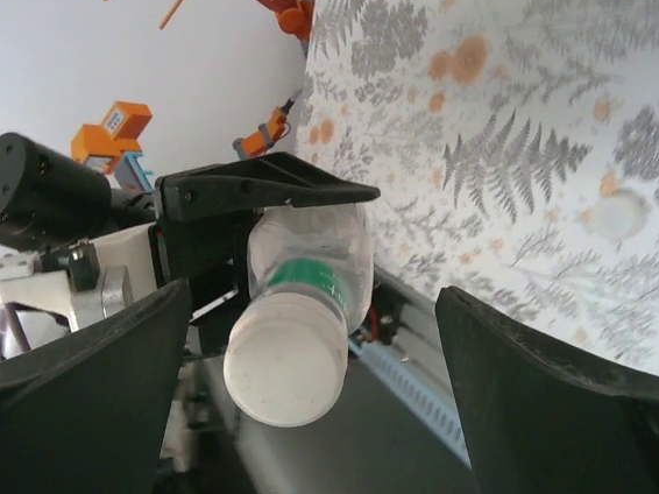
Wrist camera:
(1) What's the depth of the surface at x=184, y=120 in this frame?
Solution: 752 mm
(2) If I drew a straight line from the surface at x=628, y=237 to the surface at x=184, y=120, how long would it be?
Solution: 653 mm
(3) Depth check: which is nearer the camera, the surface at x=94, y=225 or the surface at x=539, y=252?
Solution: the surface at x=94, y=225
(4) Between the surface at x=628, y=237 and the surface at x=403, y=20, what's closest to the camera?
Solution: the surface at x=628, y=237
